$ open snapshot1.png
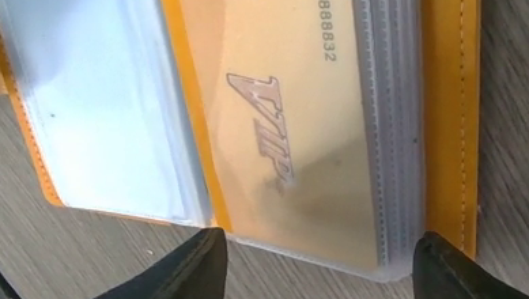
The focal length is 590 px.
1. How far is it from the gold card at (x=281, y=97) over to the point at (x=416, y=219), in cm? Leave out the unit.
4.4
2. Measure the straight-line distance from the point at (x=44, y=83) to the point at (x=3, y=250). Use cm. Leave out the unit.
12.3
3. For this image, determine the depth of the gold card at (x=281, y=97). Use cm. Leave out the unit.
13.8
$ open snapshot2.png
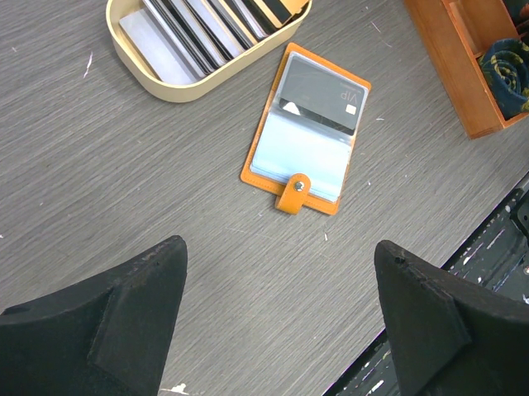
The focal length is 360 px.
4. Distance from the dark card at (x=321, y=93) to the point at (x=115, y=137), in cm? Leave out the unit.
20.2
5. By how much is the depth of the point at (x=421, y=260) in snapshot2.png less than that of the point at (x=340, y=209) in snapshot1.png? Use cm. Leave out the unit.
3.5
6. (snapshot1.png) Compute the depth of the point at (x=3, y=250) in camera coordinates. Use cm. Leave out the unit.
28.0
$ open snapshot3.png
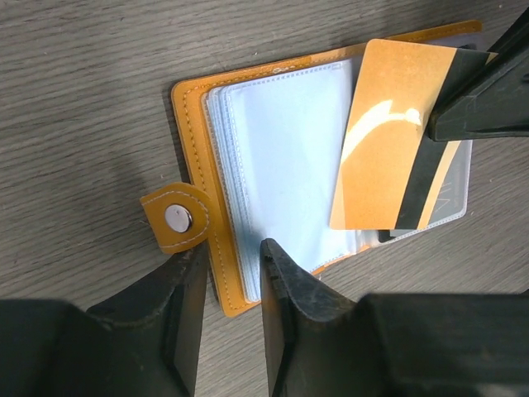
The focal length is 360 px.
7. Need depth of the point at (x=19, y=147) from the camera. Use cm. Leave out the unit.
10.7
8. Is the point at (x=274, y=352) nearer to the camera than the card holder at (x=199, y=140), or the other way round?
point at (x=274, y=352)
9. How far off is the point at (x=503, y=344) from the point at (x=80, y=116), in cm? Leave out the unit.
12.1
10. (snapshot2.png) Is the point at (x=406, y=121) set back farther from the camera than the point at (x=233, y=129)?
Yes
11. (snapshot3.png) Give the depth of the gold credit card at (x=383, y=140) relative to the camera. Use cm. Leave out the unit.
16.0
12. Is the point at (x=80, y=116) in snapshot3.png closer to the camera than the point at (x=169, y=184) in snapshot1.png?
Yes
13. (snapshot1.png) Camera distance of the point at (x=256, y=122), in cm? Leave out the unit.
14.6
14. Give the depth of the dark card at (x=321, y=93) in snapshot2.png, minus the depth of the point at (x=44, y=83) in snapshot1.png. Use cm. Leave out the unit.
17.4
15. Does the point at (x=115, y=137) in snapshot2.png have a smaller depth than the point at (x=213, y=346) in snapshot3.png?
No
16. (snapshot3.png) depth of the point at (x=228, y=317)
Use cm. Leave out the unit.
16.1
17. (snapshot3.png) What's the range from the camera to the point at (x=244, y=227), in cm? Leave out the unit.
14.7
